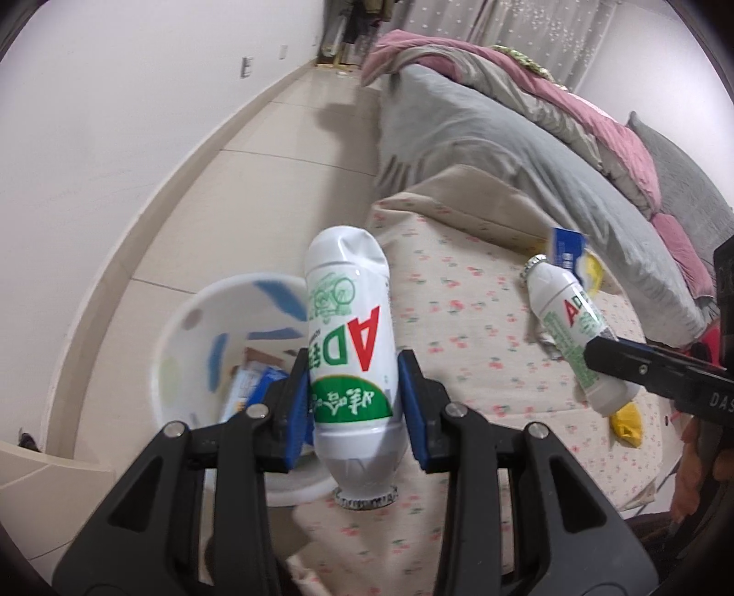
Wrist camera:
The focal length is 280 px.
- Would a ruler show the dented white AD bottle as wider than 0.6 inches? True or false?
- true
- If I'm looking through this camera, how far away is the dented white AD bottle in inches? Round it.
- approx. 4 inches
- How far off is the white trash bin at (192, 329) from the dented white AD bottle at (350, 321) in inches? Round it.
- approx. 7 inches
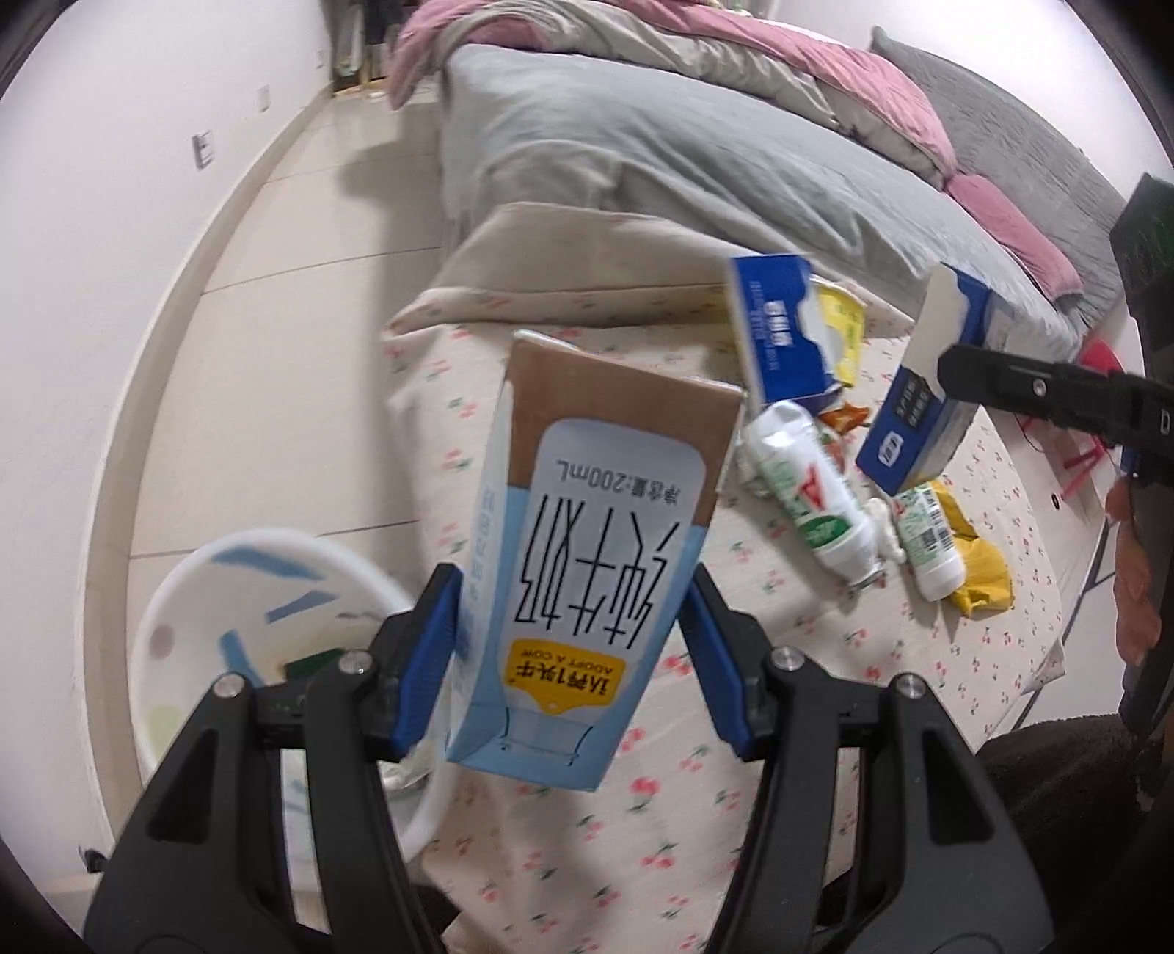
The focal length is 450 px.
- Would a ruler show the milk carton as wider than 1 inch? True or false?
- true
- If I'm looking through this camera, how far away is the milk carton in inches? Round it.
- approx. 4 inches
- How far off is the milk carton at (588, 556) from the white bin at (219, 585) in inches? Round it.
- approx. 9 inches
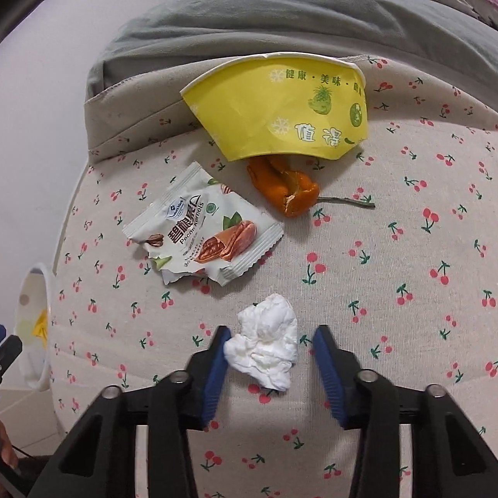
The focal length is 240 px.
- If I'm looking through this camera, how far away is the cherry-print sheet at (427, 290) in inches? Round it.
- approx. 5 inches
- How far off is the flattened yellow paper cup at (284, 112) from the crumpled white tissue at (265, 348) in inches? Round it.
- approx. 5 inches
